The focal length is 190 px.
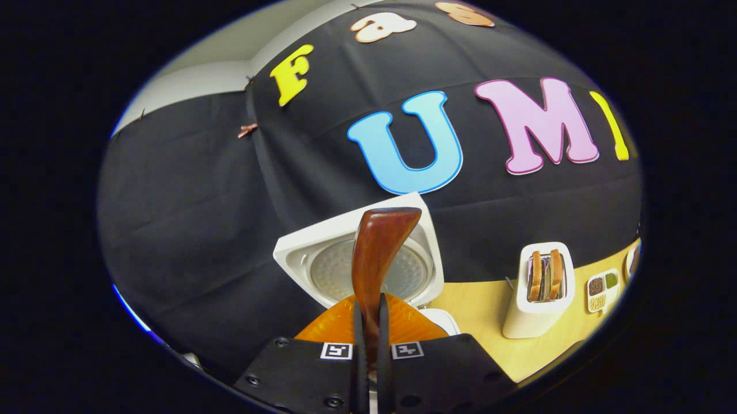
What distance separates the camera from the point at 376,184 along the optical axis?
0.57 metres

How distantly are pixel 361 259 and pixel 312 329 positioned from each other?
0.06 meters

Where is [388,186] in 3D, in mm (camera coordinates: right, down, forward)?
(60, -85, 553)

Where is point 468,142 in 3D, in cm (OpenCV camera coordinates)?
(26.1, -20.3, 39.9)

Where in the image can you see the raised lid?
[331, 268]

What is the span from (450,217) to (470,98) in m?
0.40

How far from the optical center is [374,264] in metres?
0.10

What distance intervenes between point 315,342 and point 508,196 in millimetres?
537

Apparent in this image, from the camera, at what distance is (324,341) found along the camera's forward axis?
0.07 metres

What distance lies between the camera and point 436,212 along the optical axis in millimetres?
537

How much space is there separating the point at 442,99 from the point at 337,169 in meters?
0.41

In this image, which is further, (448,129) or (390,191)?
(390,191)

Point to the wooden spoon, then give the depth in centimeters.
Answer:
(378,253), 9.6 centimeters

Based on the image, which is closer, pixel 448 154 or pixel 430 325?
pixel 430 325

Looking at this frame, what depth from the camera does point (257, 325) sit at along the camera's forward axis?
609 mm

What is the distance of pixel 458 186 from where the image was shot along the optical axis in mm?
472

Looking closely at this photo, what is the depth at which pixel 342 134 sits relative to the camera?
535 millimetres

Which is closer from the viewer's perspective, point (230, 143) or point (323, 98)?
point (323, 98)

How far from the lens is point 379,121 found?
0.48 m
